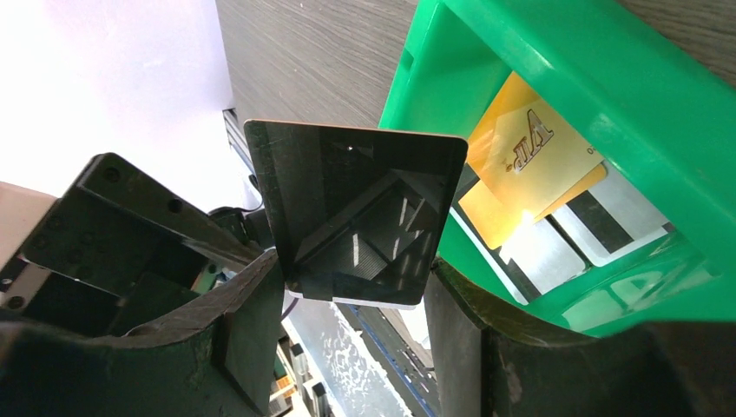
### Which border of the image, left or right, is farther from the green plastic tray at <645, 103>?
Left

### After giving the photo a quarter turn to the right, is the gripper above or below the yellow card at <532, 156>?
Above

